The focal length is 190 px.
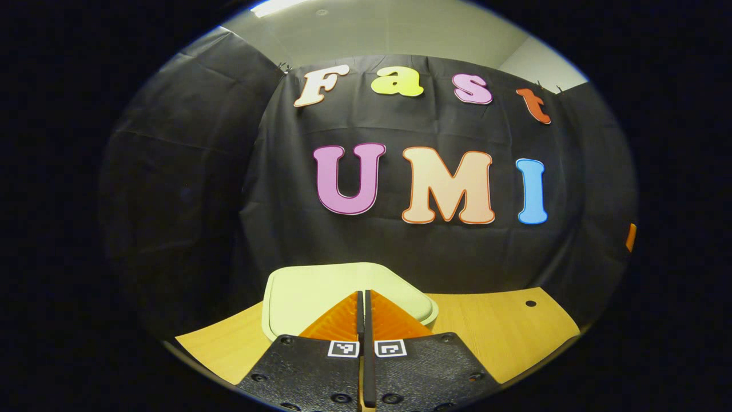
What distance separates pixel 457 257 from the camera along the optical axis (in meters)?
0.59

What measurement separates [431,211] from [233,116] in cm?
89.9

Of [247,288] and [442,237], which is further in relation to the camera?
[247,288]

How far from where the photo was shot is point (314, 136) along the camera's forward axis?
0.69 meters

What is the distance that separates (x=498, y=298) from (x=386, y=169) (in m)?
0.73

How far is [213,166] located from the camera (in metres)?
0.49

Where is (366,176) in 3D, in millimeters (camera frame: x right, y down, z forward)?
(2, -137, 647)

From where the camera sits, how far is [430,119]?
23.16 inches

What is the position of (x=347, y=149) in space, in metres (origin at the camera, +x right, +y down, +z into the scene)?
(-0.067, -0.260, 0.657)

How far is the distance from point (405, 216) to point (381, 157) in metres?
0.25

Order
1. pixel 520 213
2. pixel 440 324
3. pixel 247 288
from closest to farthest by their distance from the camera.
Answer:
1. pixel 440 324
2. pixel 520 213
3. pixel 247 288

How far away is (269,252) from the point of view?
0.78 m

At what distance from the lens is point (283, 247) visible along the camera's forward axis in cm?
80.7

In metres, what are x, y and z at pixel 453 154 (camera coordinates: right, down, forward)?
(0.312, -0.226, 0.571)

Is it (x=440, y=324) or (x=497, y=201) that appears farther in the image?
(x=497, y=201)

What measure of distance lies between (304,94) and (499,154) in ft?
3.01

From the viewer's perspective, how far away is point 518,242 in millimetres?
511

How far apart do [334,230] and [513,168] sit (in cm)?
76.3

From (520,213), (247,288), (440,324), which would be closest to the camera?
(440,324)

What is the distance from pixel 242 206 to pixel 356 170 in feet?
1.86

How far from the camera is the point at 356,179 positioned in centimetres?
66.4

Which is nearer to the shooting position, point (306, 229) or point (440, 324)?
point (440, 324)

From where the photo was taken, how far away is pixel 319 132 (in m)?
0.68
